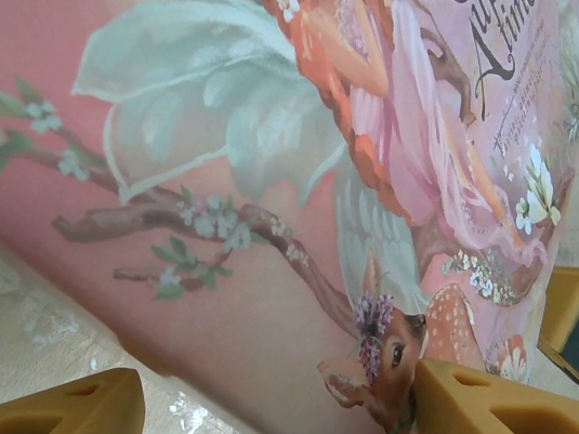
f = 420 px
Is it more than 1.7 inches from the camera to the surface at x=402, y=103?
Yes
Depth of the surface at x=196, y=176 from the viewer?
Around 2.4 inches
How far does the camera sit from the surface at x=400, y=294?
Around 3.6 inches
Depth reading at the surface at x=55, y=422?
Around 2.6 inches
